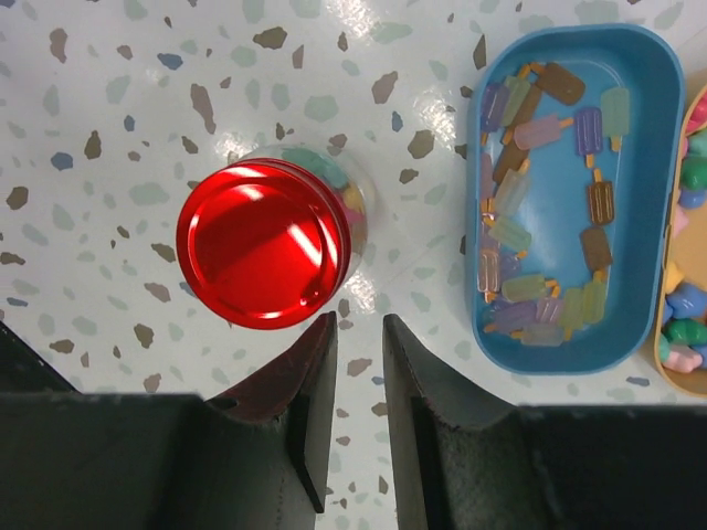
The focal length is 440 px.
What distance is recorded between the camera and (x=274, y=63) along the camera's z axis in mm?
263

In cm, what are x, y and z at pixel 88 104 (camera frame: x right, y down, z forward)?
(-17.8, -10.9, 27.9)

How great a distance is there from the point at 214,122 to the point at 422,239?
15.3 cm

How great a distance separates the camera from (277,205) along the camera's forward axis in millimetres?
148

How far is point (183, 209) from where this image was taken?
157mm

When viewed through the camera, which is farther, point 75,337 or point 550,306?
point 75,337

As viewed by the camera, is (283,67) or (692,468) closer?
(692,468)

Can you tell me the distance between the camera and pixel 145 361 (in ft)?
1.083

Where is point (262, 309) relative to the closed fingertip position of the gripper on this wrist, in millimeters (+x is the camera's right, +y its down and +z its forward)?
(-36, -4, 12)

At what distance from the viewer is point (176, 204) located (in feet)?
0.962

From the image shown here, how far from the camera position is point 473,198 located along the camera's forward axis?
24.7 cm

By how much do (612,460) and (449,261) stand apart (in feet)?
0.858

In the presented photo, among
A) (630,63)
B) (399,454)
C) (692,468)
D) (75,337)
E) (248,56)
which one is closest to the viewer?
(692,468)

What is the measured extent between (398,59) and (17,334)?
346 mm

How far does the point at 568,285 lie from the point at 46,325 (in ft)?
1.243

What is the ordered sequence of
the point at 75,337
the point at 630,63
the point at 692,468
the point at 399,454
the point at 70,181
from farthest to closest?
the point at 75,337
the point at 70,181
the point at 630,63
the point at 399,454
the point at 692,468

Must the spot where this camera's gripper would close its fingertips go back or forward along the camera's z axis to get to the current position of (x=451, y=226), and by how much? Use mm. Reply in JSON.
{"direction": "forward", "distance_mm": 133}

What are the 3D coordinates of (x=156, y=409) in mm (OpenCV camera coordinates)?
(-16, 11, 34)

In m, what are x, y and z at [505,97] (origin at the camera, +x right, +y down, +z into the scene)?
(0.081, -0.099, 0.246)

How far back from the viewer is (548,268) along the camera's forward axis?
27.9 centimetres

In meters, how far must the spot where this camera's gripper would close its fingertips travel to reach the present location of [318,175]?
0.058

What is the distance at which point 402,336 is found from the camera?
4.61 inches

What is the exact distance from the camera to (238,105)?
27.2cm

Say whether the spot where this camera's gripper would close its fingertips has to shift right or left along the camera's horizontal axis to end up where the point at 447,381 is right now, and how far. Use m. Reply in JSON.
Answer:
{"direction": "right", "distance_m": 0.019}

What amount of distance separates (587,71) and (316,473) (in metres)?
0.258

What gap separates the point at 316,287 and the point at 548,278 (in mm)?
184

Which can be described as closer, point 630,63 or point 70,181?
point 630,63
